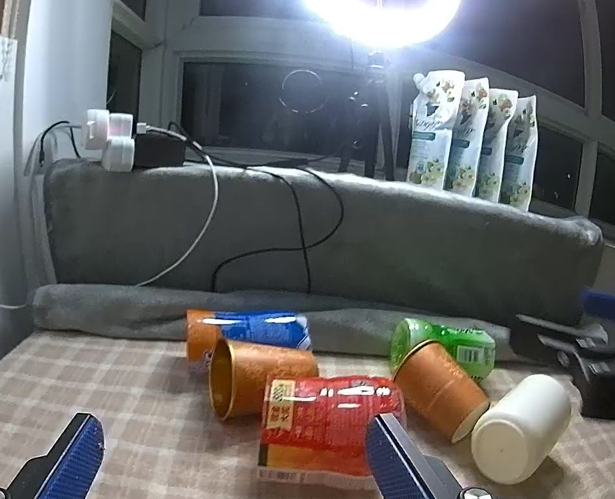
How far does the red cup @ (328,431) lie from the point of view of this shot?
The red cup @ (328,431) sits about 22.8 centimeters away.
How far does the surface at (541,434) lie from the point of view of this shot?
The surface at (541,434) sits about 24.8 centimeters away.
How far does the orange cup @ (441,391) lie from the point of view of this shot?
The orange cup @ (441,391) sits about 32.1 centimeters away.
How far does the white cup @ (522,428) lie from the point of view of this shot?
The white cup @ (522,428) sits about 25.0 centimeters away.
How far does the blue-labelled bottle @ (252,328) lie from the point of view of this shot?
The blue-labelled bottle @ (252,328) sits about 37.0 centimeters away.
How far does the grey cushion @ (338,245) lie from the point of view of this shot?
The grey cushion @ (338,245) sits about 48.0 centimeters away.
